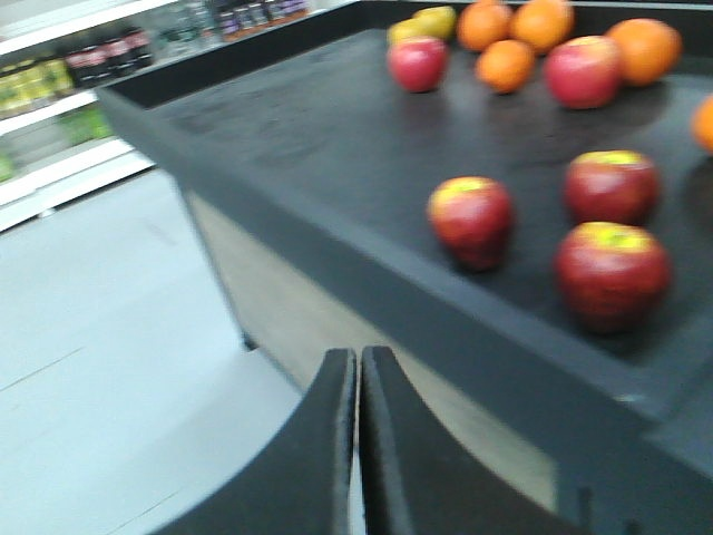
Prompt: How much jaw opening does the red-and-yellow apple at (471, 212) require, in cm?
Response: Best guess: 7.1 centimetres.

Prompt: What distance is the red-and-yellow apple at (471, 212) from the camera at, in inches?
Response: I'd estimate 19.1 inches.

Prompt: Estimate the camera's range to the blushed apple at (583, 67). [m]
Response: 0.727 metres from the camera.

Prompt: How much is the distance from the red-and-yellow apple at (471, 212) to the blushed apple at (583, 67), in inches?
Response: Best guess: 14.7 inches.

